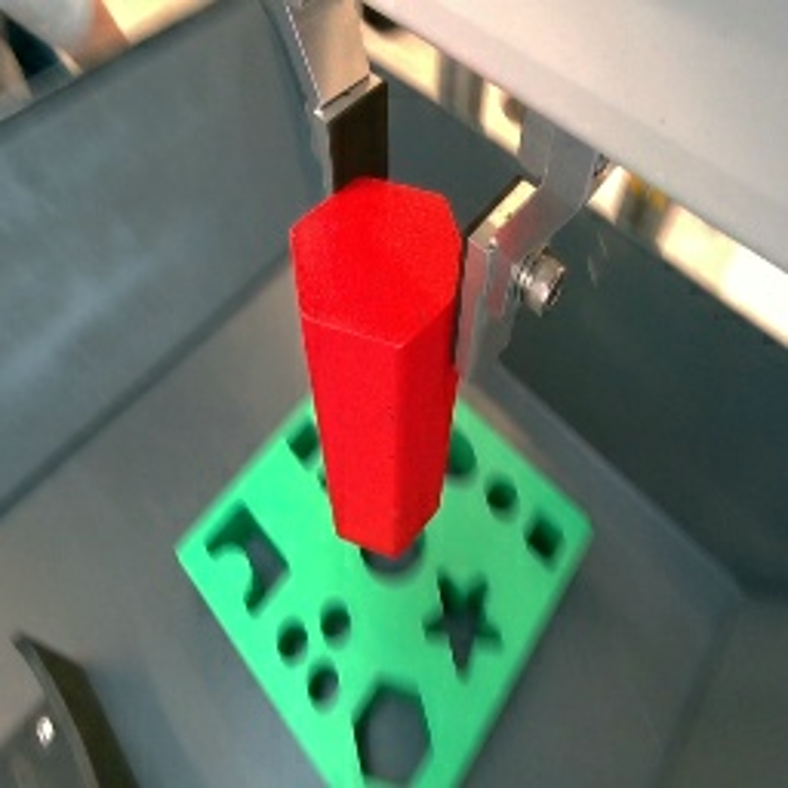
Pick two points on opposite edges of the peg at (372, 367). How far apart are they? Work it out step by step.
True span ≈ 3.9 cm
Edge pixels: (309, 367), (454, 367)
Span in the image = 454 − 309 = 145 px
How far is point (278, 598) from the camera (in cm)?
34.6
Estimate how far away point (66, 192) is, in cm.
42.8
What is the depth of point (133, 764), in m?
0.345
